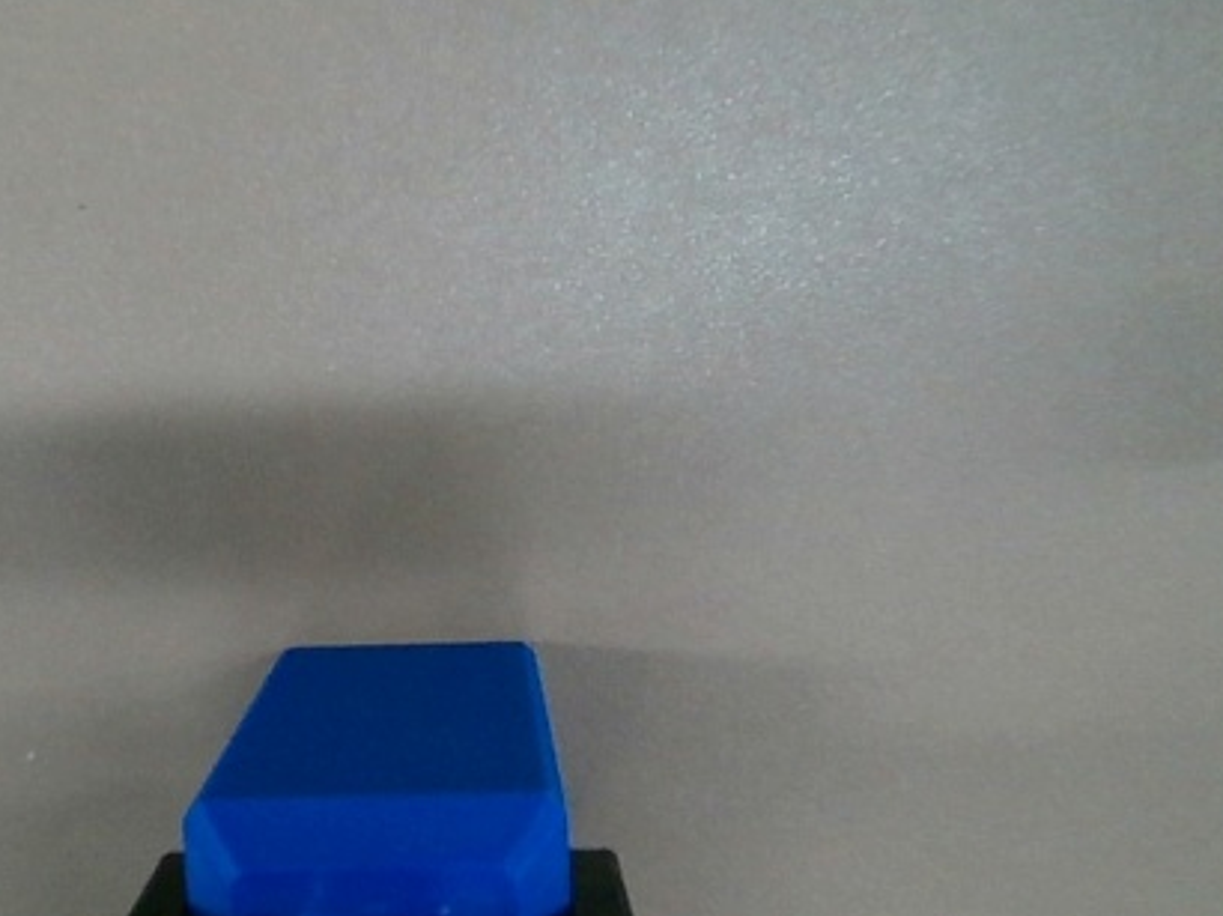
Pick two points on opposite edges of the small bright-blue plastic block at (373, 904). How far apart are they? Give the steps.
Actual span: about 4.4 cm
Edge pixels: (194, 910), (566, 898)
Span in pixels = sqrt((566 - 194)^2 + (910 - 898)^2) = 372 px
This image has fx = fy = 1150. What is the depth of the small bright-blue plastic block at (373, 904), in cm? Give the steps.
Distance = focal length * actual span / span in pixels = 1150 * 4.4 / 372 = 13.6 cm
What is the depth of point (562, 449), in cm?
19.3
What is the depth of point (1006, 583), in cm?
19.5
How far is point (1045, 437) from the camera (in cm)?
19.2
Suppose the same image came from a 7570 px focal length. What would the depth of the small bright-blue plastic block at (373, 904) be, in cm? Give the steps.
Distance = focal length * actual span / span in pixels = 7570 * 4.4 / 372 = 89.5 cm
